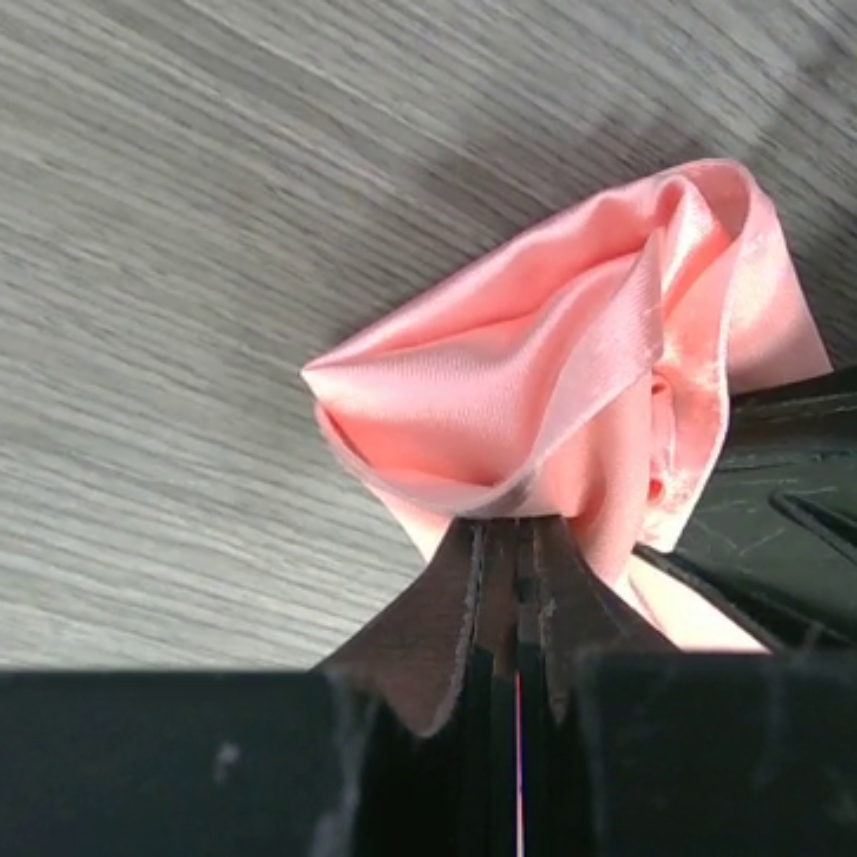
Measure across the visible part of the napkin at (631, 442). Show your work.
Actual size ≈ 7.5 cm
Edge pixels: (420, 548), (823, 346)
Size in pixels = sqrt((823 - 420)^2 + (548 - 346)^2) = 451 px
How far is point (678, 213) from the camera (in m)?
0.135
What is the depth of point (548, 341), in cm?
13.3
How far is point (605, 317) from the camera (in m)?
0.131
